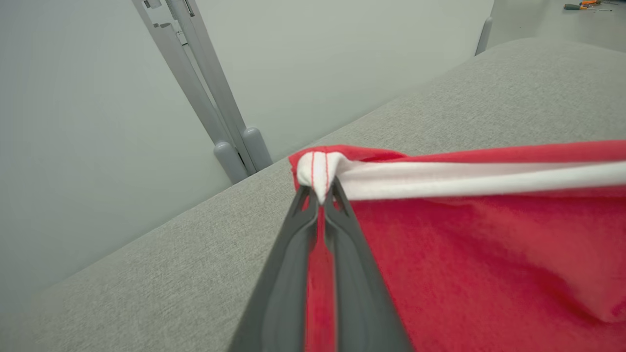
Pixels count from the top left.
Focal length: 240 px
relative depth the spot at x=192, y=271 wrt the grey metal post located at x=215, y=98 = -0.27 meters.
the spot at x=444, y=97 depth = 0.32 meters.
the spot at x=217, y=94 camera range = 0.45 meters.
